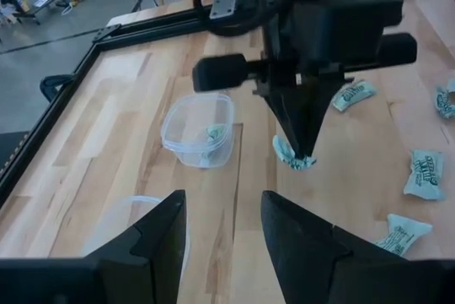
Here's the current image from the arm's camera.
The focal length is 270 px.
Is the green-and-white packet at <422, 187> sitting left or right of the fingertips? Right, I think.
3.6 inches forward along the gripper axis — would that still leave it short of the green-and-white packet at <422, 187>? Yes.
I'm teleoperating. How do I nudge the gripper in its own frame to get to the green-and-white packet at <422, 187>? You'd move 7.7 inches to the right, 2.2 inches down and 5.0 inches forward.
